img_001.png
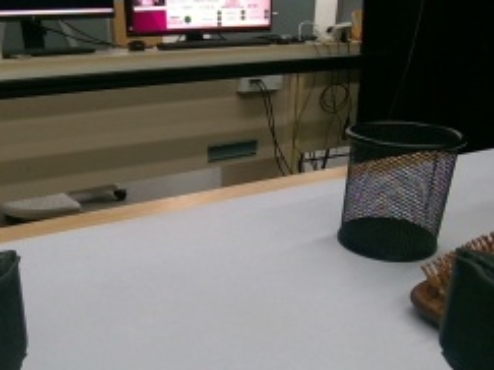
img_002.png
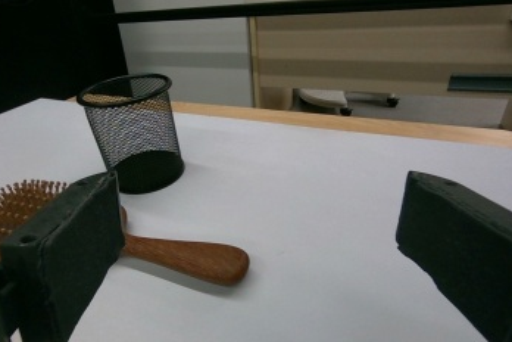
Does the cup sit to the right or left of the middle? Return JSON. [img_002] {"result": "left"}
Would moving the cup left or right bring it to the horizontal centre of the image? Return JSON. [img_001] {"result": "left"}
